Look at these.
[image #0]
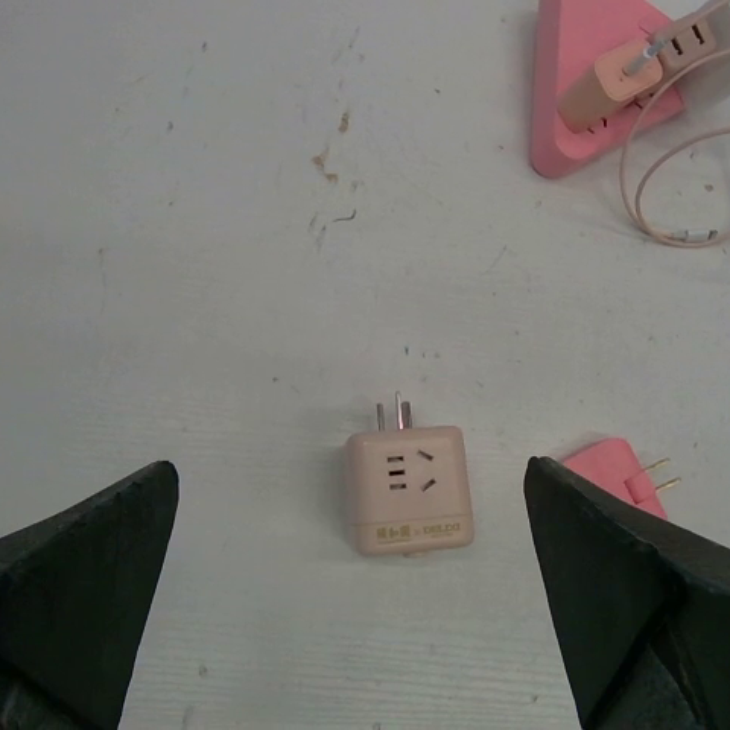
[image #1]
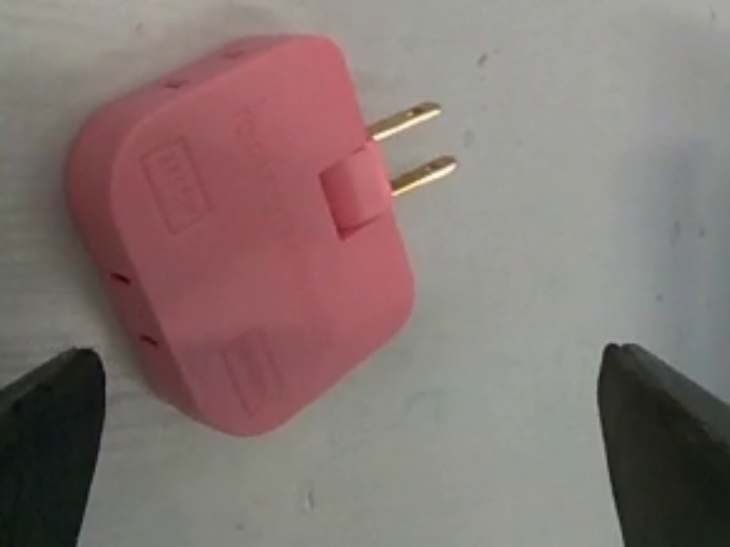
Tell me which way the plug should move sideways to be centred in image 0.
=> left
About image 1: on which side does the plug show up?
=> left
